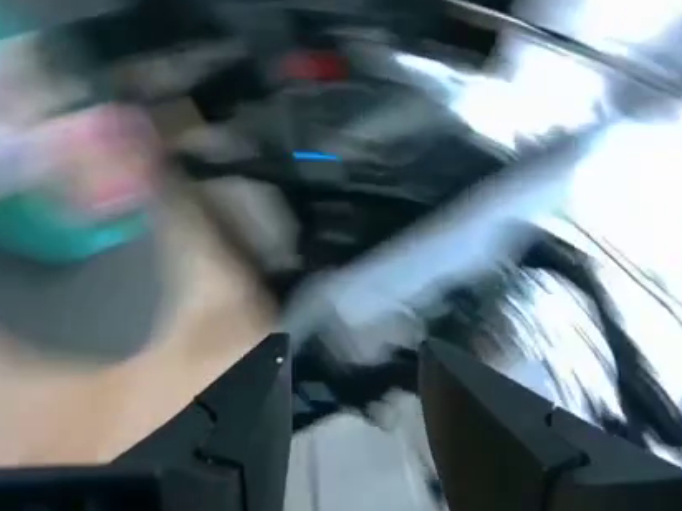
Question: Does the point at (x=63, y=354) appear deeper in the image than the point at (x=333, y=491)? (yes/no)
Answer: No.

Question: From the camera, how far is the point at (x=209, y=460) in cm? Leave out the unit.
Answer: 5.8

Question: Work out which of the point at (x=95, y=319) and the point at (x=88, y=25) is closer to the camera.
Answer: point at (x=95, y=319)

Question: Which one's nearer, the point at (x=86, y=252) or the point at (x=73, y=422)?
Answer: point at (x=73, y=422)

Question: Now find how far the point at (x=86, y=252) is from the point at (x=333, y=491). Report lengths in cm. Leave out the unit.
Answer: 257.9

Question: Tell me the distance between the point at (x=95, y=319) and the point at (x=88, y=25). Report lengths in cm. Leave out the unit.
Answer: 33.9

